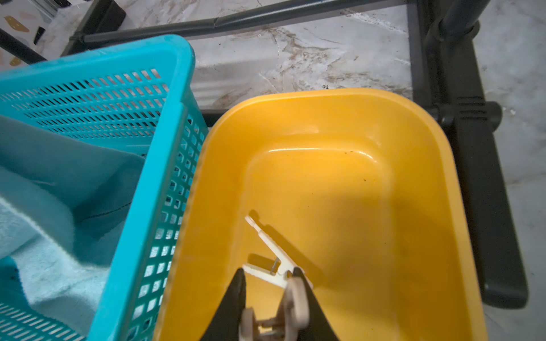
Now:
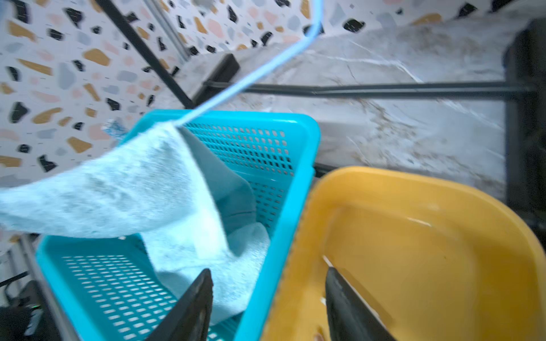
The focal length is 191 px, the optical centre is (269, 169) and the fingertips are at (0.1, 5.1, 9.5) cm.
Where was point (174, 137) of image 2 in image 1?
out of view
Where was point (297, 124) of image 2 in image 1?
[166, 50]
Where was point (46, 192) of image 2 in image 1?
out of view
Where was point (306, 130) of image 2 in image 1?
[176, 54]
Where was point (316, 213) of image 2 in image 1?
[218, 169]
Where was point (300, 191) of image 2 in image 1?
[164, 140]
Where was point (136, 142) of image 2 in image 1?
out of view
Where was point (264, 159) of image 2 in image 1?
[149, 119]
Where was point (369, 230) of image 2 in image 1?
[290, 173]
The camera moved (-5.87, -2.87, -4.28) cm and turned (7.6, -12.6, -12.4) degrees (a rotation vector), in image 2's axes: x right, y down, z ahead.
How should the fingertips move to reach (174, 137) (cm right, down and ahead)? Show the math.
Same point in image 1: out of view, so can't triangulate
Depth by eye ≈ 13.4 cm
Right of the camera ≈ -6.6 cm
Down from the camera ≈ -2.1 cm
Offset = (right, down, depth) − fingertips = (-6.6, -2.1, 13.4) − (0.1, 5.1, 9.5) = (-6.7, -7.2, 3.9) cm
Would the fingertips close on that exact spot? no
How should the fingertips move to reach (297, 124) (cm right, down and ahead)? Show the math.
Same point in image 1: (166, 50)
Lens distortion: small
With the camera's turn undone = (166, 50) rotated by (-7.6, 12.6, 12.4) degrees = (241, 77)
Disparity in x = 241 − 297 = -56 px
Pixels from centre = 241 − 269 = -28 px
Depth = (focal length × move right − pixels from centre × move ahead) ÷ disparity = (191 × (-5.87) − (-28) × (-4.28)) ÷ (-56) = (-1121.17 − 119.84) ÷ (-56) = -1241.01 ÷ (-56) = 22.2 cm
Right of the camera ≈ 3.3 cm
Down from the camera ≈ -4.9 cm
Offset = (right, down, depth) − fingertips = (3.3, -4.9, 22.2) − (0.1, 5.1, 9.5) = (3.2, -10.0, 12.7) cm
Would the fingertips close on that exact spot? no
